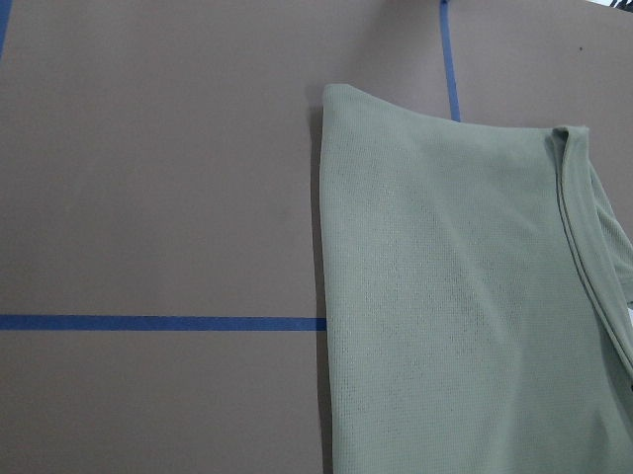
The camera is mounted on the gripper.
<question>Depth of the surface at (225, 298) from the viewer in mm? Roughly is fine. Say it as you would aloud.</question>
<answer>Three hundred thirty-eight millimetres.</answer>
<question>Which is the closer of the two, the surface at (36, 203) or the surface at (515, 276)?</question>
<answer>The surface at (36, 203).</answer>
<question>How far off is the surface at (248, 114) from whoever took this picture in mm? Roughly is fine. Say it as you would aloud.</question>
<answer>Three hundred eighty-eight millimetres.</answer>
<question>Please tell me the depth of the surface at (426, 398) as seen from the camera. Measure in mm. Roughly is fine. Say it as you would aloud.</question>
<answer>Three hundred fifty-six millimetres.</answer>
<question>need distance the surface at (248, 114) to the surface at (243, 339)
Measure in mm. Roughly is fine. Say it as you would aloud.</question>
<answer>One hundred eighty-seven millimetres.</answer>
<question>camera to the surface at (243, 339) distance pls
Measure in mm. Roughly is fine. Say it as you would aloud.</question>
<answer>Three hundred thirty-four millimetres.</answer>
